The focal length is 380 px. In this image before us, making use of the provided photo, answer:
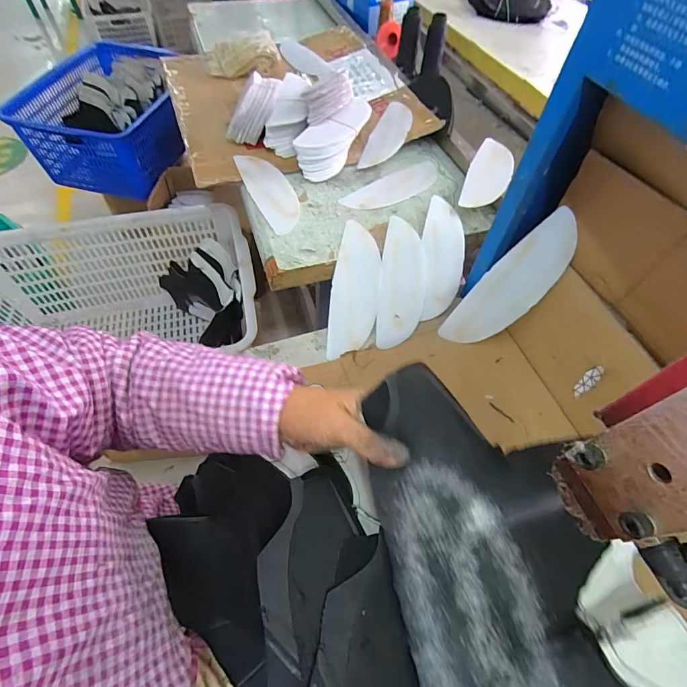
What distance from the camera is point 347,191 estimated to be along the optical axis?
682 millimetres

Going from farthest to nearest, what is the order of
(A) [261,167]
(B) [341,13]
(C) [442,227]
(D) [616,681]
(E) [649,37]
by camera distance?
(B) [341,13] → (A) [261,167] → (C) [442,227] → (E) [649,37] → (D) [616,681]

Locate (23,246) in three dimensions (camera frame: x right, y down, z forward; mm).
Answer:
(-689, -209, 826)

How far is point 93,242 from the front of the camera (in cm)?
86.5

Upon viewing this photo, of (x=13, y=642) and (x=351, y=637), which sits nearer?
(x=13, y=642)

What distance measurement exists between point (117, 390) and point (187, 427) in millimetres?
74

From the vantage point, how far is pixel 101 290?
3.126 ft

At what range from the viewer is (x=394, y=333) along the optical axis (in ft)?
1.888

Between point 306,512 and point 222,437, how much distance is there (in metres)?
0.100

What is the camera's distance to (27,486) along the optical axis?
211 millimetres

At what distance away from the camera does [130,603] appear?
25.6 cm

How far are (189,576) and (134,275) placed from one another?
78.5cm

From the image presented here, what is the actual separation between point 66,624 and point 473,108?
1.034 meters

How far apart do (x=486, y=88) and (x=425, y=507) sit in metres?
0.990

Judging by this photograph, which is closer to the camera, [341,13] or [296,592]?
[296,592]

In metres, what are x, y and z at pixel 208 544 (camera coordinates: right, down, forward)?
(-0.138, 0.204, 0.390)

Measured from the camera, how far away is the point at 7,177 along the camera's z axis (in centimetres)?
190.3

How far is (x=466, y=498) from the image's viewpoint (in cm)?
27.4

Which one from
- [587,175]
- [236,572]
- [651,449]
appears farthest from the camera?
[587,175]

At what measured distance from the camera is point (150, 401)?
332mm

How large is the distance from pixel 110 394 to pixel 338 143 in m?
0.550

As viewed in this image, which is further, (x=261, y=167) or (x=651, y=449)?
(x=261, y=167)

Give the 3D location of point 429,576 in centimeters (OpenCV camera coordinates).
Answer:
(5.9, 15.9, 26.3)
